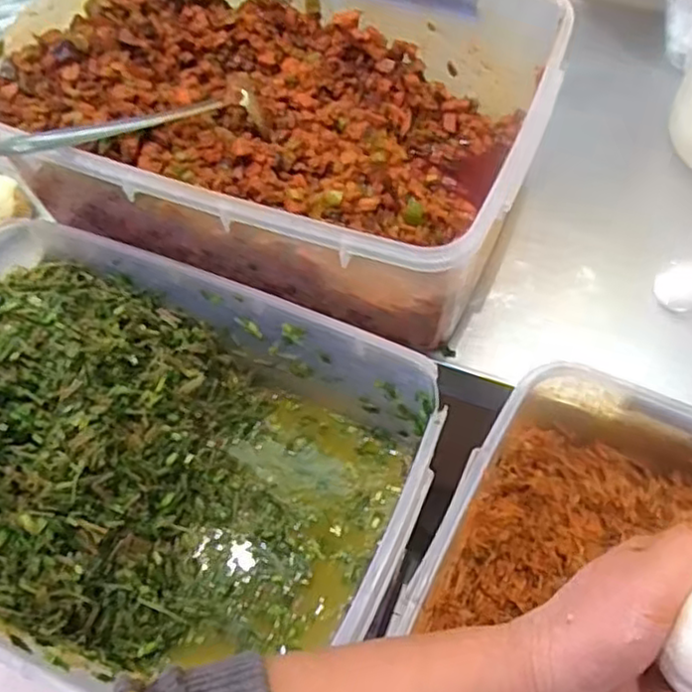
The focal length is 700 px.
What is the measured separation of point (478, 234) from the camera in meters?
0.456

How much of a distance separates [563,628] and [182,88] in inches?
21.21

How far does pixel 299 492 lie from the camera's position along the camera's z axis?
60.7 centimetres

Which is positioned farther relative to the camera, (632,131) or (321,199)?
(632,131)

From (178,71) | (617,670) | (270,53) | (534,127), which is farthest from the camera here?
(270,53)

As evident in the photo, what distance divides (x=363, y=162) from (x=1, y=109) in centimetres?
28.6

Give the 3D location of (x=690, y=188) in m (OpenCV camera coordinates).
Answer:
(0.335, -0.153, 0.672)

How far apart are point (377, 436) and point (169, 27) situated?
42.3cm

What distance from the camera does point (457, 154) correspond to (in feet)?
2.212

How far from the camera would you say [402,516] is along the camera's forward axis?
0.442 metres

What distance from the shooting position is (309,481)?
0.613 meters

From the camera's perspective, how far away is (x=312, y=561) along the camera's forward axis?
1.891ft

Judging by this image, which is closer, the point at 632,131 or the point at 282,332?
the point at 282,332

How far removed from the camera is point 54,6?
627 millimetres

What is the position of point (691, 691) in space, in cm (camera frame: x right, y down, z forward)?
(13.6, 13.6, 26.3)

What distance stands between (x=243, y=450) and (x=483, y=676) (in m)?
0.383

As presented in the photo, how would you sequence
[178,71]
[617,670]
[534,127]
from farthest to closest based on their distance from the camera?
[178,71] > [534,127] > [617,670]

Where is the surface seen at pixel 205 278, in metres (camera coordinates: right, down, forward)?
(-0.114, -0.054, 0.574)

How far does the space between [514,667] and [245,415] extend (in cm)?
40.8

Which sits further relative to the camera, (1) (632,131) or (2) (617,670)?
(1) (632,131)

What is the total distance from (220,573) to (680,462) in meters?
0.373

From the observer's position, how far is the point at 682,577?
26.3 cm

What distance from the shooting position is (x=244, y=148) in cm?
58.6
